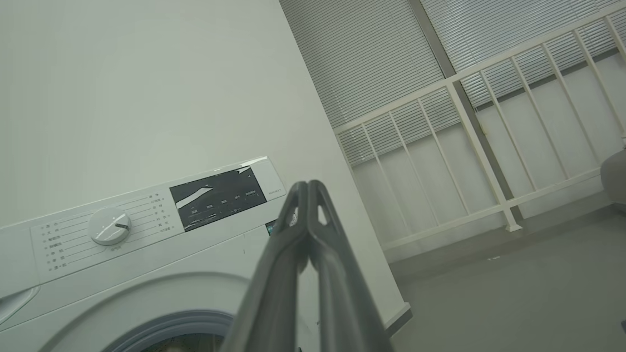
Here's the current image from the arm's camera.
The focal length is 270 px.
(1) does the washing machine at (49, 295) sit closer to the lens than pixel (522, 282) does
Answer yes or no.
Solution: Yes.
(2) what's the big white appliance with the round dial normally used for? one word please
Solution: laundry
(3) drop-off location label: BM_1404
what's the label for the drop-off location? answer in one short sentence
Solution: The drop-off location label is BM_1404.
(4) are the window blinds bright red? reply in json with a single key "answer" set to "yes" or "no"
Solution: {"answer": "no"}
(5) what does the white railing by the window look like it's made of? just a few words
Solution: painted metal
